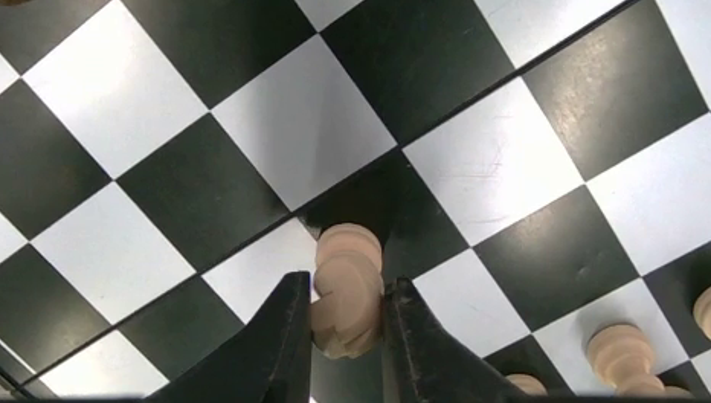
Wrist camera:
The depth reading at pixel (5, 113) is 16 cm.
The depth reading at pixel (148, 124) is 16 cm.
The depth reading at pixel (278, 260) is 17 cm.
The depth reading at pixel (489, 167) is 16 cm.
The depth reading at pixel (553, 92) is 15 cm.
